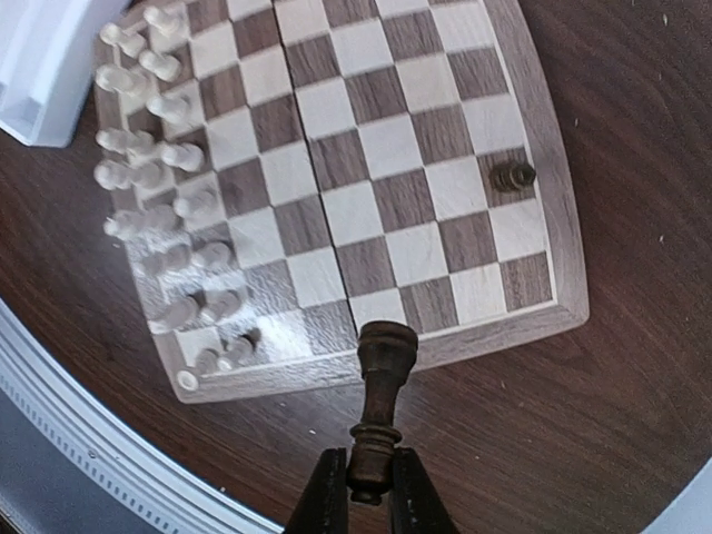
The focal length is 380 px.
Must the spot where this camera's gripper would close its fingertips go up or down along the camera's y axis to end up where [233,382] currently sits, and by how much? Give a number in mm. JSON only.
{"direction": "down", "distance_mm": 23}

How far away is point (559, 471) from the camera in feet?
0.83

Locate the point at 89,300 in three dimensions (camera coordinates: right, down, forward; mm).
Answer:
(-232, 31, 263)

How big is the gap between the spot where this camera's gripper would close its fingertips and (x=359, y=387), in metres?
0.16

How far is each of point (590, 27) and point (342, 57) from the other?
0.577ft

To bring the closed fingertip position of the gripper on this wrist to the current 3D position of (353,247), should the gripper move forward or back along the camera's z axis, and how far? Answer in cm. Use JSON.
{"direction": "forward", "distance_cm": 11.7}

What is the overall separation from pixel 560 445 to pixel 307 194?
0.27m

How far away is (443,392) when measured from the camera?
0.25m

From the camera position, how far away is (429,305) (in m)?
0.21

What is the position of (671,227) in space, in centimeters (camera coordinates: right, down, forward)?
(22.7, -2.7, 21.1)

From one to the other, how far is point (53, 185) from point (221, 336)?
21.4 cm

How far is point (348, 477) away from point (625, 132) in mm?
262

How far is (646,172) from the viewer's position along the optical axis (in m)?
0.21

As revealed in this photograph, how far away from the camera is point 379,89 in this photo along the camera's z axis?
192 millimetres

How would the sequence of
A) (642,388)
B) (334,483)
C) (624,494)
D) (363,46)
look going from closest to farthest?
(334,483), (363,46), (642,388), (624,494)

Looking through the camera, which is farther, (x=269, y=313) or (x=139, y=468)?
(x=139, y=468)

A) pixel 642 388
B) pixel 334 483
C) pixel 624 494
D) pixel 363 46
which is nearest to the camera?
pixel 334 483

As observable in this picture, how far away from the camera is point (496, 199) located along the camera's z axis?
0.650ft

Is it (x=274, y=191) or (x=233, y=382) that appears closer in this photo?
(x=274, y=191)

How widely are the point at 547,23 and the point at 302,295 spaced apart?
24.0 cm

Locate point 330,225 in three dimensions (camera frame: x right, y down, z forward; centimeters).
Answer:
(-1.7, -2.2, 20.8)

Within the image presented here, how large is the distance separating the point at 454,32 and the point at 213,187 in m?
0.17

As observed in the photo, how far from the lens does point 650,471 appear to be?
248mm

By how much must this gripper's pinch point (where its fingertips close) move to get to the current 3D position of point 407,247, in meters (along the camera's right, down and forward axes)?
(0.024, -0.064, 0.115)

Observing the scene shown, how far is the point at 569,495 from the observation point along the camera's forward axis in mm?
258

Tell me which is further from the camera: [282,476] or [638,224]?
[282,476]

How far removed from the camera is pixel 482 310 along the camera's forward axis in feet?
0.69
